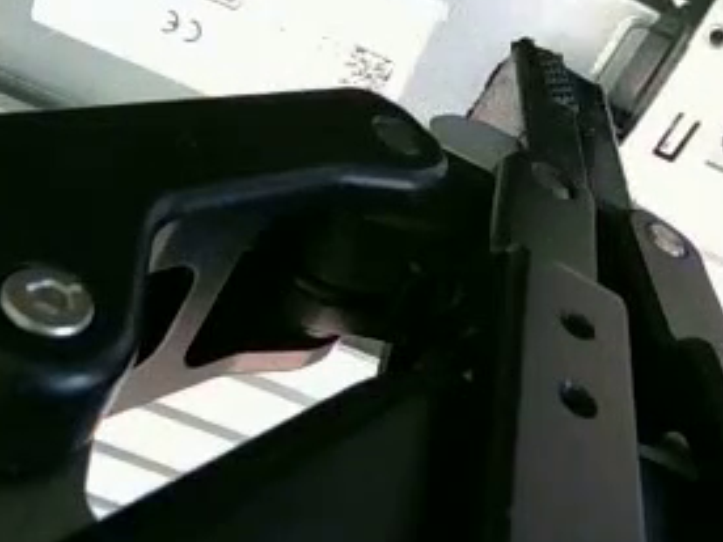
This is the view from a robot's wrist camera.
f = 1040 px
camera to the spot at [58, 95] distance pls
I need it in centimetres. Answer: roughly 23.3cm
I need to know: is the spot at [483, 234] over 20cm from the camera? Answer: no
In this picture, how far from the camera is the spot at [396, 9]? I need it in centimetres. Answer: roughly 21.1cm
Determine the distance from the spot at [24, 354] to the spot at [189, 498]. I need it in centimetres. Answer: roughly 1.5cm
